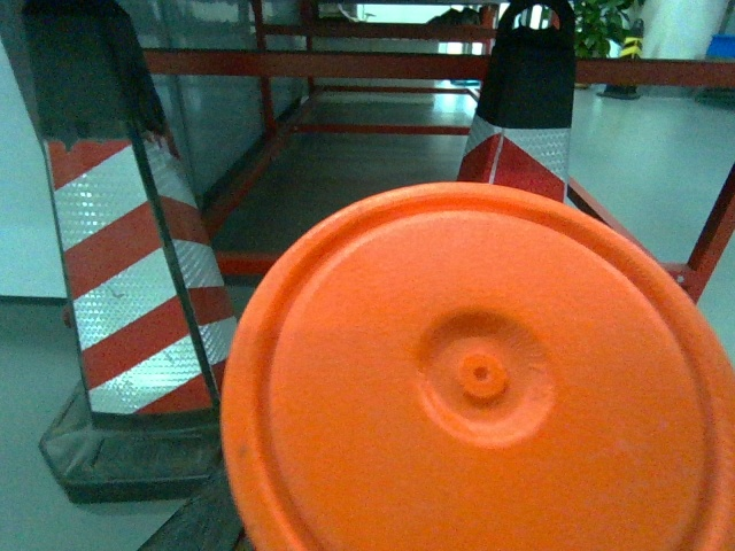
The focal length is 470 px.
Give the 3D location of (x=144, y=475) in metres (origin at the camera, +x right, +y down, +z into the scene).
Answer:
(-0.334, 0.275, 0.660)

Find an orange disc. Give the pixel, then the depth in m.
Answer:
(484,380), 0.076 m

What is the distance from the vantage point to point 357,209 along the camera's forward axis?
0.260 ft

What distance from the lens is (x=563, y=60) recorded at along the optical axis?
557 millimetres

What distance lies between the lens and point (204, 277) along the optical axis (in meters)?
0.683

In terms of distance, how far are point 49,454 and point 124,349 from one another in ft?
0.714

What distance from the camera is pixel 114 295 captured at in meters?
0.609

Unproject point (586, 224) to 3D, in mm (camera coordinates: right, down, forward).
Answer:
(34, -10, 75)

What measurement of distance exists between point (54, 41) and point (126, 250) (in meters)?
0.237

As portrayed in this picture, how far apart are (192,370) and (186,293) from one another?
0.122 metres

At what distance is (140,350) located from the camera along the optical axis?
648 mm

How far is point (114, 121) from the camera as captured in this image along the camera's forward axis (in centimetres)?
52.4

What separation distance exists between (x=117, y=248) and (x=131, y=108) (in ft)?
0.566

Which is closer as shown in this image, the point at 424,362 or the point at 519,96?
the point at 424,362

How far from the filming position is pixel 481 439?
76 millimetres

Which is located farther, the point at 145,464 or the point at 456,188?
the point at 145,464

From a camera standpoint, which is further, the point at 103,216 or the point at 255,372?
the point at 103,216

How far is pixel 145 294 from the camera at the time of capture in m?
0.614
